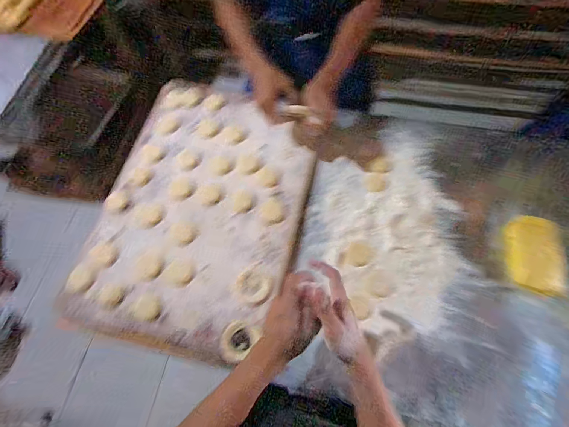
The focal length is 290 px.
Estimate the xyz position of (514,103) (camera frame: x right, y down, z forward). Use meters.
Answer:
(0.541, -0.259, 0.692)

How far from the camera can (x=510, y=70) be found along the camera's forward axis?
69.0cm

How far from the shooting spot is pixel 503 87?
0.70 meters

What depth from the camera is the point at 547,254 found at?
56.1cm

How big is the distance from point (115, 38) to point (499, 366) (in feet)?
3.38

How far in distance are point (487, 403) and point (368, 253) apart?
317 mm

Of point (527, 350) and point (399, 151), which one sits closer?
point (527, 350)

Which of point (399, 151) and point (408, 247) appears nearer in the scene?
point (408, 247)

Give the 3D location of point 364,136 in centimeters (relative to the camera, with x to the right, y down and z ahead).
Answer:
(19.5, -18.9, 71.8)

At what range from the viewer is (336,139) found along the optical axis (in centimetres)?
70.7

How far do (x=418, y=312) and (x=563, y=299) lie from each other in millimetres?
260

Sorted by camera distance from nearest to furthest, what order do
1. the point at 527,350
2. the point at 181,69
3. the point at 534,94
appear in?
1. the point at 527,350
2. the point at 534,94
3. the point at 181,69

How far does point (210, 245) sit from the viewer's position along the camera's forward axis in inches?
24.06

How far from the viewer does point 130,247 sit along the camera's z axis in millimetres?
615

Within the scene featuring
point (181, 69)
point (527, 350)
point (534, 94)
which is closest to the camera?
point (527, 350)

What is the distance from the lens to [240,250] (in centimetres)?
60.2

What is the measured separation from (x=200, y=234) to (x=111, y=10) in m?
0.55

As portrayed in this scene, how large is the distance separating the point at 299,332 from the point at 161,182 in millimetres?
467

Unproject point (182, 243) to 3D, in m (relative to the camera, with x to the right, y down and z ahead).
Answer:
(-0.214, 0.063, 0.616)

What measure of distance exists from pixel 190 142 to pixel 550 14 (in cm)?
84.2

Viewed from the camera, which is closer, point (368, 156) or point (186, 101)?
point (368, 156)

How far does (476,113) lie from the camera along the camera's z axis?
2.410ft

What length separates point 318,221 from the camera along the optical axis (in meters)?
0.64
